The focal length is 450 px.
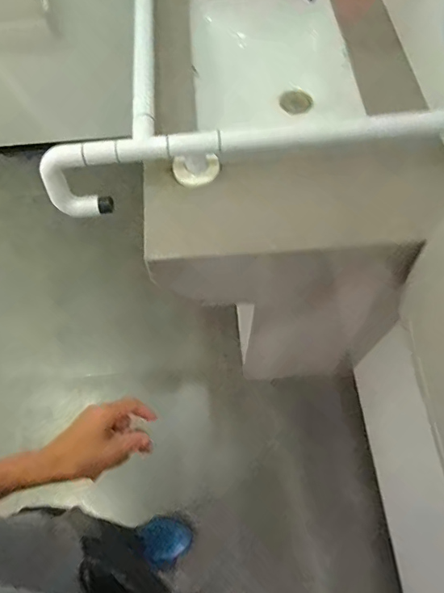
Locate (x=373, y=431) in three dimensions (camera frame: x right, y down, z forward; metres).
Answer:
(0.408, 0.360, 1.292)

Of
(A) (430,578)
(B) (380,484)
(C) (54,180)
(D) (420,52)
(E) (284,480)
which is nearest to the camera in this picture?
(C) (54,180)

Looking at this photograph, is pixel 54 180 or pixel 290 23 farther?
pixel 290 23

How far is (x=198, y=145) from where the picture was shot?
0.666 meters

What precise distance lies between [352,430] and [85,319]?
0.882m

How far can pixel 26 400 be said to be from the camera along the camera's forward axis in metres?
1.441

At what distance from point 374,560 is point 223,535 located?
41.9cm

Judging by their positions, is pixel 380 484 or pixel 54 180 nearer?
pixel 54 180

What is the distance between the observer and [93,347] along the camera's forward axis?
1.483 m

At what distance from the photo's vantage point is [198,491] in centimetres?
145.0

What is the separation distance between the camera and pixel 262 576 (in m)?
1.329

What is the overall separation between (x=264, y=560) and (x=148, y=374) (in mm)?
614

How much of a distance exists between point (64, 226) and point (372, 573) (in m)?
1.317

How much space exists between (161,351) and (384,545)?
794 millimetres

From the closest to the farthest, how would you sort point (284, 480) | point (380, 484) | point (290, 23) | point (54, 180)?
1. point (54, 180)
2. point (290, 23)
3. point (380, 484)
4. point (284, 480)

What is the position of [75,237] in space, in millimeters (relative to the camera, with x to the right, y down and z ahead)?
(-499, -200, 1491)

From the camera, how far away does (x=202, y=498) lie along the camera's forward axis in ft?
4.735

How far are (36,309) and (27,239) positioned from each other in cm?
24.5

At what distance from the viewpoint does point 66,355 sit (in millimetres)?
1475

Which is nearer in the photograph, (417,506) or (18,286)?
(417,506)

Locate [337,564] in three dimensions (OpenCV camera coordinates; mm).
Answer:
(296, 691, 1269)

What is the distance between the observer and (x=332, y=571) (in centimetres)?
126.5

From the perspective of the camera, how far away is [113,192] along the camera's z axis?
144.8 centimetres
